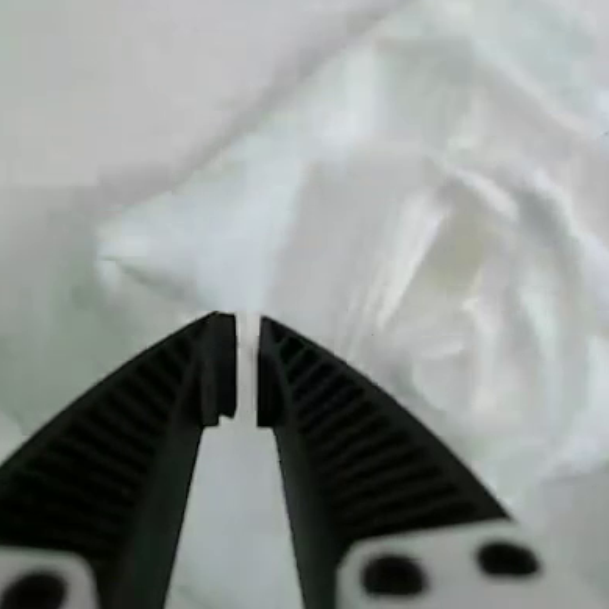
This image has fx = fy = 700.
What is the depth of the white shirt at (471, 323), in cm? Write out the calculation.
Physical span: about 13.5 cm
Edges: (297, 88), (579, 469)
Span in the image = sqrt((579 - 297)^2 + (469 - 88)^2) = 474 px
Depth = focal length * physical span / span in the image = 700 * 13.5 / 474 = 19.9 cm
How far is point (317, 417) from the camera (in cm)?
10.3
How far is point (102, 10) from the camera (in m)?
0.18
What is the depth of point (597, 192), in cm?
18.5
